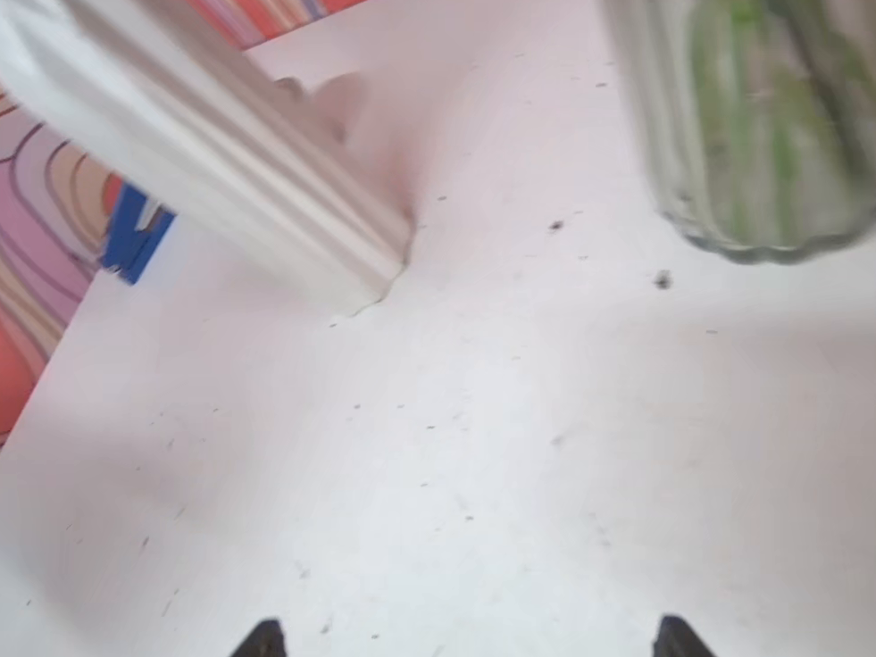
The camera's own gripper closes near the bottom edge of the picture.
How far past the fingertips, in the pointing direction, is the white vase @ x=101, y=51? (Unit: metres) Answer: It's 0.198 m.
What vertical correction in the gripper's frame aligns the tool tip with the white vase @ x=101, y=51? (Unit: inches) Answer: Shift 2.6 in up.
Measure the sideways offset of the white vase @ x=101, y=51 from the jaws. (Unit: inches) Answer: 6.0 in left, roughly.
